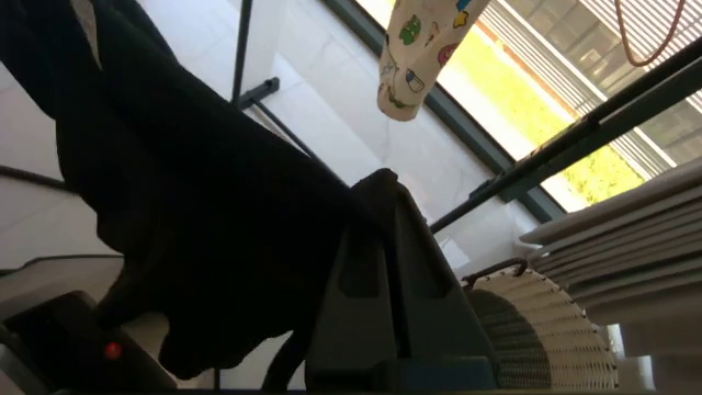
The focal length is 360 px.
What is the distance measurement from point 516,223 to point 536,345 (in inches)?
22.73

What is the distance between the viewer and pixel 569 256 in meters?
1.156

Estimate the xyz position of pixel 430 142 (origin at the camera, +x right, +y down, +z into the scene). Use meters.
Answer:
(0.304, -0.205, 1.325)

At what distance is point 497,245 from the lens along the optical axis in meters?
1.242

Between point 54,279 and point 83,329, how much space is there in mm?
105

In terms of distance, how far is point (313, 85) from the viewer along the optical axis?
125.7 centimetres

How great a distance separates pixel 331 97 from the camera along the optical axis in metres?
1.263

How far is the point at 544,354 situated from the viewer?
2.663ft

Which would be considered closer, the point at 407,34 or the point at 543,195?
the point at 407,34

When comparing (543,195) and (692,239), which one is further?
(543,195)

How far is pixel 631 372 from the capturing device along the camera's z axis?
48.41 inches

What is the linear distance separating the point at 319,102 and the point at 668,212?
3.478 feet

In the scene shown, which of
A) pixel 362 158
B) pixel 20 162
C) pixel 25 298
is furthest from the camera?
pixel 362 158

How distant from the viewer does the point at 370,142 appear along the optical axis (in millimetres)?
1238

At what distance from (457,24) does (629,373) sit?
141.7 centimetres

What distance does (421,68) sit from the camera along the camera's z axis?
0.518 meters

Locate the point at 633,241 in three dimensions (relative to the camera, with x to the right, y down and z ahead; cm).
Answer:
(81.2, 12.9, 99.8)

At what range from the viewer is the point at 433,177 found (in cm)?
126.4

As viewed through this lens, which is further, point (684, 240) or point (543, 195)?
point (543, 195)

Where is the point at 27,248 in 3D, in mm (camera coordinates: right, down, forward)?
(-726, 117, 785)

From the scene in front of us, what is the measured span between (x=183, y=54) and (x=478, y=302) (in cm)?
111.9

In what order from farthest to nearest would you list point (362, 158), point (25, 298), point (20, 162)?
point (362, 158), point (20, 162), point (25, 298)

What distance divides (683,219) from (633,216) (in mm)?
104
